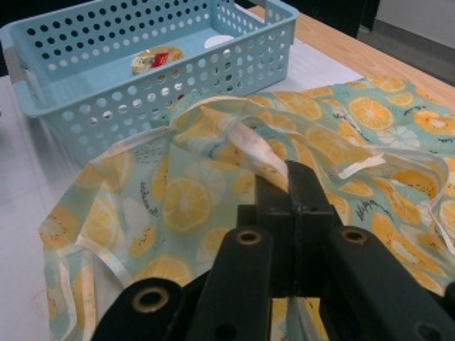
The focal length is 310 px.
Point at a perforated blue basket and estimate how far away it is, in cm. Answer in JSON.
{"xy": [73, 46], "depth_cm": 41.6}
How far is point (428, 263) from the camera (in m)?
0.226
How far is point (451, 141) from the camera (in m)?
0.308
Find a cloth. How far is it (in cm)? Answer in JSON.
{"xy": [427, 181], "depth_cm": 26.6}
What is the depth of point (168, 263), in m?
0.226
